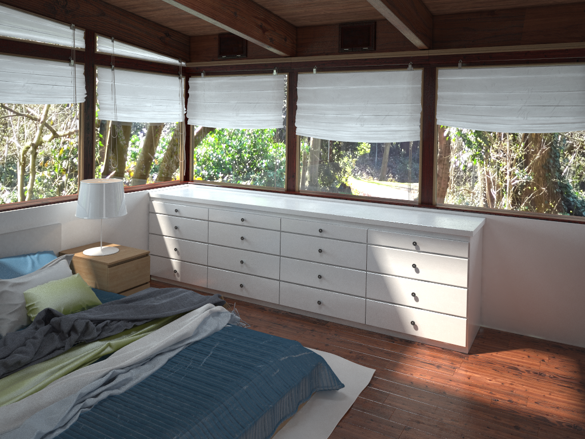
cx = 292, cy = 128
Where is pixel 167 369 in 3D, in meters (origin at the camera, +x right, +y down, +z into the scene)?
(-0.66, 1.27, 2.63)

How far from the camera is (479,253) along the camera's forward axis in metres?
3.88

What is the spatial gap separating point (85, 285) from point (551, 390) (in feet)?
10.1

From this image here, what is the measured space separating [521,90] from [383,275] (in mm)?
1798

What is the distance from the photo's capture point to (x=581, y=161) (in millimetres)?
3773

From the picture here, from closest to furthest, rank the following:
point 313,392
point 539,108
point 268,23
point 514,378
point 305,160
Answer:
point 313,392
point 514,378
point 539,108
point 268,23
point 305,160

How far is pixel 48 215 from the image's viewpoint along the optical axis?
4.04 meters

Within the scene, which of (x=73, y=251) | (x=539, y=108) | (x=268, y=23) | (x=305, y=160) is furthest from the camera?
(x=305, y=160)

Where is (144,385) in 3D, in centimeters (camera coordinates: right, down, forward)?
(-73, 127, 247)

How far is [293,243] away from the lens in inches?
164

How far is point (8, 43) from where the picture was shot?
12.6 feet

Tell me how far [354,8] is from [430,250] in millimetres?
2108

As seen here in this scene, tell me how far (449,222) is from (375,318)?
934 millimetres

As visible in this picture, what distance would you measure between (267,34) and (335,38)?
2.31 ft

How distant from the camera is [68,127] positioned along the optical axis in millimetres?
4339

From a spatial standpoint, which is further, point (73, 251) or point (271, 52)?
point (271, 52)

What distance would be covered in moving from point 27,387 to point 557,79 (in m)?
3.89

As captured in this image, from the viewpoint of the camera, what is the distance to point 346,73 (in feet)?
15.2

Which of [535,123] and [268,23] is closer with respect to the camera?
[535,123]

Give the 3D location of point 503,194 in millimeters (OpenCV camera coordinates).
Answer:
(1708, 532, 4044)

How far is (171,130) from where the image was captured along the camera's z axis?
546 centimetres

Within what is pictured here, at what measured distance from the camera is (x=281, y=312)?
4.22m

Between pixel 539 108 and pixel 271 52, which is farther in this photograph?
pixel 271 52
